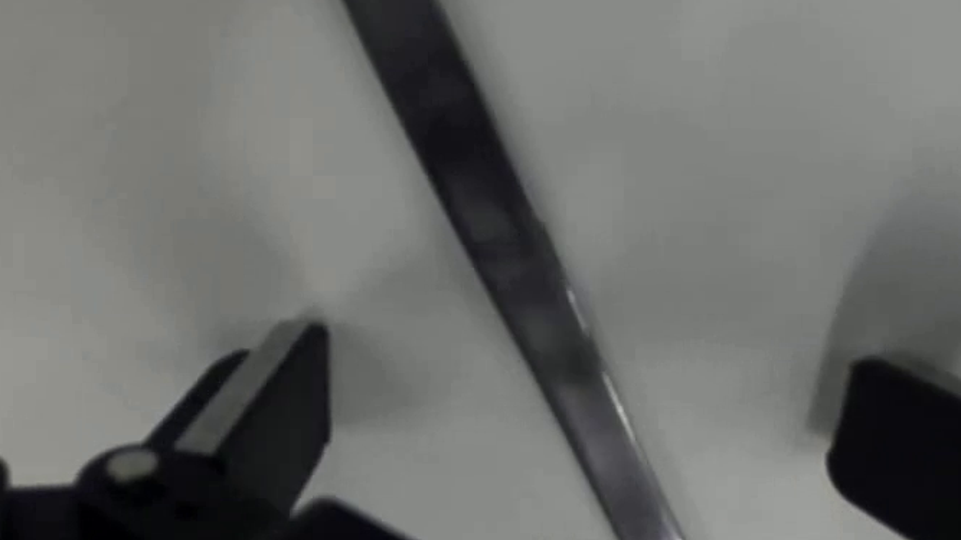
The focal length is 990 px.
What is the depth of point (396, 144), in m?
0.13
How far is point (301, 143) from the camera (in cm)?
13.4
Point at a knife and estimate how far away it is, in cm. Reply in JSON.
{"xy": [454, 138], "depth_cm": 13.0}
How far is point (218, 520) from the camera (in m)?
0.10
